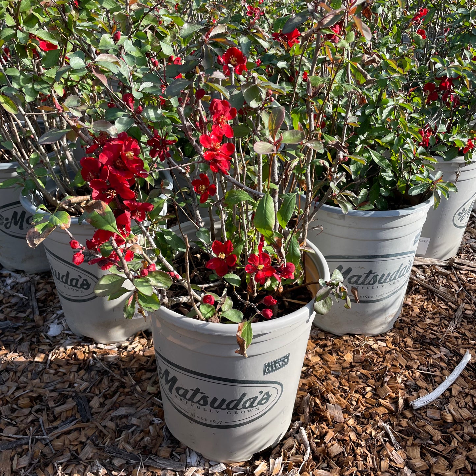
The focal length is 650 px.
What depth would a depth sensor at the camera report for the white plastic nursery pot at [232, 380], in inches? 41.7 inches
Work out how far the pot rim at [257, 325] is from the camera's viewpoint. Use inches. 39.4 inches
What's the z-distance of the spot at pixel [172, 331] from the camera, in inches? 41.1 inches
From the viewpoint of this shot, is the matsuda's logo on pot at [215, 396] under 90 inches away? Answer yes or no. yes
